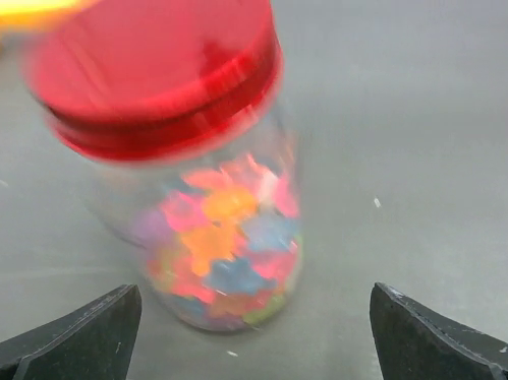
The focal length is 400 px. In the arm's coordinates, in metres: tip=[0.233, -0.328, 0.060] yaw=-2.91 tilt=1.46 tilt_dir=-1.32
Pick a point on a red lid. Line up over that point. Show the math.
Red lid: pixel (138, 78)
Where the gripper would land: (252, 295)
Gap right in the picture: about -0.013 m
Gap up in the picture: about 0.014 m
Picture right, in the arm's axes = (cos(yaw), sin(yaw)) = (cos(-2.91), sin(-2.91)) = (-0.973, -0.230)
Picture up, in the arm's axes = (-sin(yaw), cos(yaw)) = (0.230, -0.973)
Move = gap right * picture right + gap up * picture up = -0.013 * (-0.973, -0.230) + 0.014 * (0.230, -0.973) = (0.016, -0.011) m
New position = tip + move = (0.233, -0.328) + (0.016, -0.011) = (0.249, -0.339) m
Length of the move = sqrt(0.016^2 + (-0.011)^2) = 0.019 m
Lined up to begin with (within 0.02 m)? 0.019 < 0.02, so yes
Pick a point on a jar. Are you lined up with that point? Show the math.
Jar: pixel (159, 90)
Where the gripper would land: (252, 295)
Gap right in the picture: about -0.007 m
Gap up in the picture: about 0.009 m
Picture right, in the arm's axes = (cos(yaw), sin(yaw)) = (cos(-2.91), sin(-2.91)) = (-0.973, -0.230)
Picture up, in the arm's axes = (-sin(yaw), cos(yaw)) = (0.230, -0.973)
Move = gap right * picture right + gap up * picture up = -0.007 * (-0.973, -0.230) + 0.009 * (0.230, -0.973) = (0.009, -0.007) m
New position = tip + move = (0.233, -0.328) + (0.009, -0.007) = (0.242, -0.335) m
Length of the move = sqrt(0.009^2 + (-0.007)^2) = 0.011 m
Lined up (within 0.02 m)? 0.011 < 0.02, so yes
